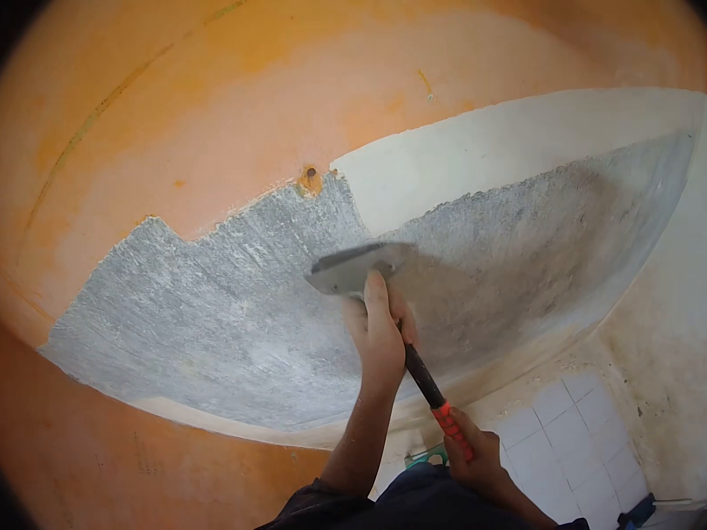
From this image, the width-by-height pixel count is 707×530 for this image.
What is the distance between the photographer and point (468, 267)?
0.37m

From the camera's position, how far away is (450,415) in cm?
26.8

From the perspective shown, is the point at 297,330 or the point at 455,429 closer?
the point at 455,429

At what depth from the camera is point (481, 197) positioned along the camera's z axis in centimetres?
27.9

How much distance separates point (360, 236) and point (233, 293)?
161 millimetres

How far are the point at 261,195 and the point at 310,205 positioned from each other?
0.05 metres

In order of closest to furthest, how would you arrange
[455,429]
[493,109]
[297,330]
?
1. [493,109]
2. [455,429]
3. [297,330]

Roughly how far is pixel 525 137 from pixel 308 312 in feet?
1.13

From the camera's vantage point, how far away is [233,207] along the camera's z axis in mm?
223

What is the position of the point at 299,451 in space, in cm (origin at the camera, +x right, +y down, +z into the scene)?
(-28.0, 91.9, 109.9)

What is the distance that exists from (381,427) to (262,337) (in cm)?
21.0

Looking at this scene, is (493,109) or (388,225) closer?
(493,109)

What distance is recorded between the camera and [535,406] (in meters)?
1.46

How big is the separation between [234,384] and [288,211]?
408 millimetres

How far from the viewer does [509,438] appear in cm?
137.1

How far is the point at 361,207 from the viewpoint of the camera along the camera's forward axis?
0.26m

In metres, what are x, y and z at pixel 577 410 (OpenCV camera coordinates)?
(1.687, 1.096, 1.308)

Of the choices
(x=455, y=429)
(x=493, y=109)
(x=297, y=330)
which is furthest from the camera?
(x=297, y=330)

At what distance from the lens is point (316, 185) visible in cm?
23.0

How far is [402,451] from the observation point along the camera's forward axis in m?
1.51

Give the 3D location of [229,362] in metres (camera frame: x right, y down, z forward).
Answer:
(-0.212, 0.163, 0.407)

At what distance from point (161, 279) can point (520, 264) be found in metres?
0.52

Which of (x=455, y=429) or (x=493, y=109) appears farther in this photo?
(x=455, y=429)
